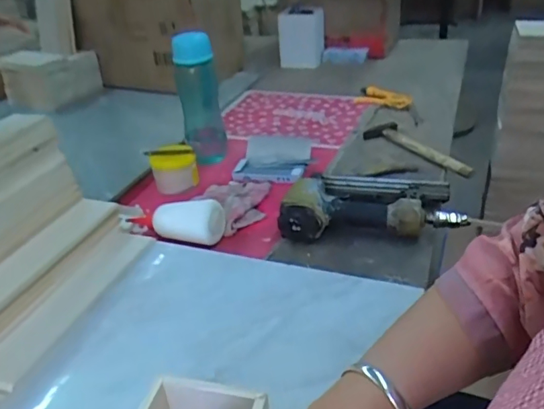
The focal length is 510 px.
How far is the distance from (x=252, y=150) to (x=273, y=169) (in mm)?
87

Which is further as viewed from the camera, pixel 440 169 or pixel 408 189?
pixel 440 169

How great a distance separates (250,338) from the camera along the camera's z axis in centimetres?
55.3

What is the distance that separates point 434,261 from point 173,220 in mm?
363

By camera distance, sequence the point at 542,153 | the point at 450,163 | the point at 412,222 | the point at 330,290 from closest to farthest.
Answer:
the point at 330,290 → the point at 412,222 → the point at 450,163 → the point at 542,153

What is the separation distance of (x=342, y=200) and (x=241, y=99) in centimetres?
59.6

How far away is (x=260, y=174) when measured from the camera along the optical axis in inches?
35.62

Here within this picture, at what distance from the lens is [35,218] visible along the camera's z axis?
683mm

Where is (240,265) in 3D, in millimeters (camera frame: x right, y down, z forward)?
(-41, 80, 667)

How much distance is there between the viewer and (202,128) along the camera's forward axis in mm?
1023

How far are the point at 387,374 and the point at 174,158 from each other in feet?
1.974

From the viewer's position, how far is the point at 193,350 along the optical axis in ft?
1.757

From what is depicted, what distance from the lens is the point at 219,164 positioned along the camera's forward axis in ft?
3.282

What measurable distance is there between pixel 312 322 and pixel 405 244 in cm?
19.1

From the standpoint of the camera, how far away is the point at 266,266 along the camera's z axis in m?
0.669

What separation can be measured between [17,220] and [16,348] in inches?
7.29

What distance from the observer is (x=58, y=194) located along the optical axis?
704 mm

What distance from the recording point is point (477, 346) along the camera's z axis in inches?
14.43

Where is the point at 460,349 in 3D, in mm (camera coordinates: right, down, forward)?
(137, 105, 368)

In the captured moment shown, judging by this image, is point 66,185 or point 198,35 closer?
point 66,185

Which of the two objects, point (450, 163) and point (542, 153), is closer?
point (450, 163)

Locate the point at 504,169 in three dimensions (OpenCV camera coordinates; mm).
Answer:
(451, -67, 986)

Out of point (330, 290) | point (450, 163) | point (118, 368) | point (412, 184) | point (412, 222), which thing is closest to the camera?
point (118, 368)
